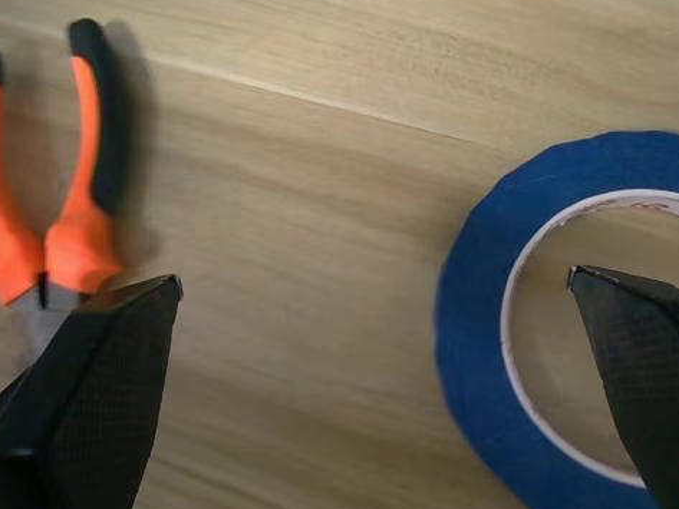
<question>depth from camera for the surface at (330, 310)
Tell me briefly.</question>
<answer>About 17.1 cm from the camera.</answer>
<question>What depth would a depth sensor at the camera report for the surface at (223, 350)? Tell me briefly.</question>
<answer>Approximately 17.2 cm.</answer>
<question>The surface at (673, 287) or the surface at (471, 210), which one's closer? Answer in a sentence.</question>
<answer>The nearer one is the surface at (673, 287).</answer>
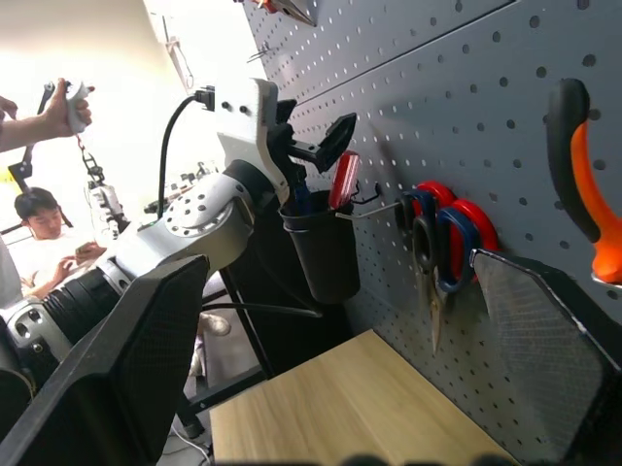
<question>depth from camera for the surface at (110, 433)
Tell me briefly.</question>
<answer>About 6.2 cm from the camera.</answer>
<question>What depth would a depth sensor at the camera report for the red handle located at (343, 180)? Tell me briefly.</question>
<answer>Approximately 38.6 cm.</answer>
<question>The surface at (44, 322) or the surface at (399, 387), which one's closer? Answer in a sentence.</question>
<answer>The nearer one is the surface at (44, 322).</answer>
